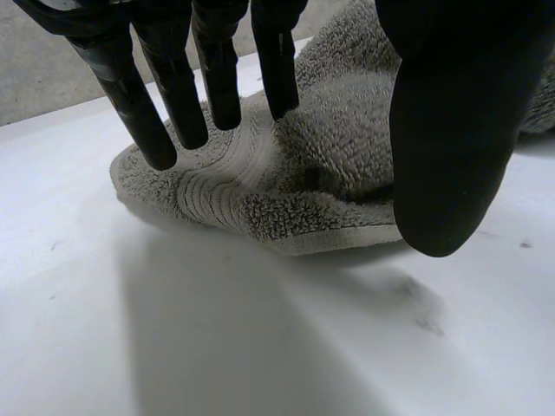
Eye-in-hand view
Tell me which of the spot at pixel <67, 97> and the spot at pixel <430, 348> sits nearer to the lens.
the spot at pixel <430, 348>
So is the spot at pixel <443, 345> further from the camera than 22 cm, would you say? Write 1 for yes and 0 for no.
0
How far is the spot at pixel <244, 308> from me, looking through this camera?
16.6 cm
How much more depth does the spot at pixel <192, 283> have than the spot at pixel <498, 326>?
3.2 cm
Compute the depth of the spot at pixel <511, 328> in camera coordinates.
14.9 cm
